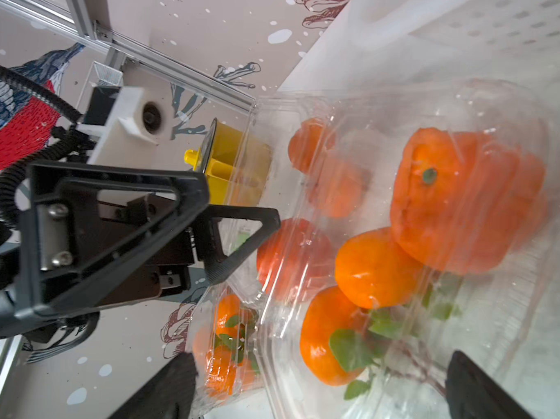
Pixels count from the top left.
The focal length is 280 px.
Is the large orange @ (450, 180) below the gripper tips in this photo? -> no
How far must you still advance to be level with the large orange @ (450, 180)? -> 6.9 centimeters
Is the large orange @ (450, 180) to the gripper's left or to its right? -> right
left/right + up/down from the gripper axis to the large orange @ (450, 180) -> right: 6.5 centimeters; up: 3.8 centimeters
